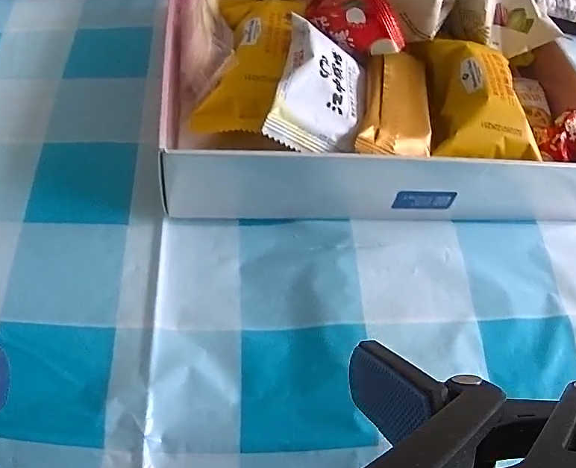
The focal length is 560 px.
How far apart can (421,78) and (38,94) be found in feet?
0.748

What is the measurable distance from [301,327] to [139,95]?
6.88 inches

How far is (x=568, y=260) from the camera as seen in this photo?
28.0 centimetres

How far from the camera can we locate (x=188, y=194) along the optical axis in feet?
0.828

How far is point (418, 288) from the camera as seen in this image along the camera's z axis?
0.258 meters

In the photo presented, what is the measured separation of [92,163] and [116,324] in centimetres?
9.8

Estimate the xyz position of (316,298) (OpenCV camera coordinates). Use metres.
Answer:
(0.013, 0.029, 0.251)

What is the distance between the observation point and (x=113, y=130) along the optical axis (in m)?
0.300

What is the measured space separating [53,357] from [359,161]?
6.20 inches

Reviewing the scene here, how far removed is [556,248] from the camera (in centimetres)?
28.3

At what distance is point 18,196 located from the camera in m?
0.266

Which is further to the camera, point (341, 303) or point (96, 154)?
point (96, 154)

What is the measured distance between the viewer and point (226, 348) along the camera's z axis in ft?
0.772

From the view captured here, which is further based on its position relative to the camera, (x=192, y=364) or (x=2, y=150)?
(x=2, y=150)

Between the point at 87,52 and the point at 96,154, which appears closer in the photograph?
the point at 96,154

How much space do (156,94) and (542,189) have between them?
0.227m

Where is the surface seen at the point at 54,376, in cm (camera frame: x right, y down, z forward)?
(-9.7, 6.2, 21.6)

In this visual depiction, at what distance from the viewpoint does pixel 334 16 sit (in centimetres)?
28.5

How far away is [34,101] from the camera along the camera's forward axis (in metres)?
0.307

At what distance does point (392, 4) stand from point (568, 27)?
0.244 metres

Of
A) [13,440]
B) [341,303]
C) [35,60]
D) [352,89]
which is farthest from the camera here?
[35,60]

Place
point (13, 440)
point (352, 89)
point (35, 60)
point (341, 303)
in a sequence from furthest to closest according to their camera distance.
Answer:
point (35, 60), point (352, 89), point (341, 303), point (13, 440)

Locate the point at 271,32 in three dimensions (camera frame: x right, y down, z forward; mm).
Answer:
(-7, -109, 290)
